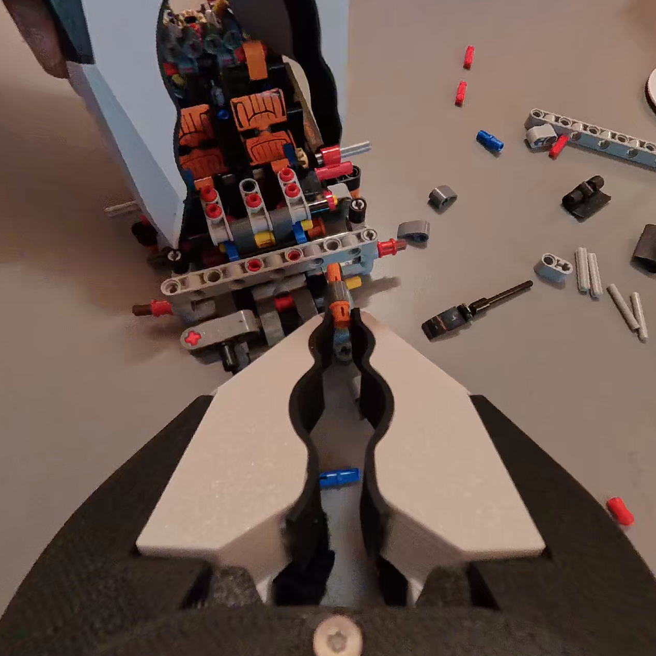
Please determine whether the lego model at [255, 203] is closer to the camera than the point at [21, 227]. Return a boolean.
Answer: true
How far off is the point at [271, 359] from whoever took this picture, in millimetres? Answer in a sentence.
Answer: From the viewpoint of this photo, the point at [271, 359] is 107 millimetres away.
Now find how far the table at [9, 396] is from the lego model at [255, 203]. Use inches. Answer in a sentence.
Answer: As the crow flies, the lego model at [255, 203] to the table at [9, 396] is 4.9 inches.
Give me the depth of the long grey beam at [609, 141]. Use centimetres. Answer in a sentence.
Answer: In camera coordinates, the long grey beam at [609, 141] has a depth of 23.0 centimetres.
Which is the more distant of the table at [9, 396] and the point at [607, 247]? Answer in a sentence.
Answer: Between the table at [9, 396] and the point at [607, 247], the object deeper in the scene is the point at [607, 247].
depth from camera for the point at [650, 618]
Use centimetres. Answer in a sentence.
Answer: Measured from the camera, the point at [650, 618] is 5.2 centimetres away.
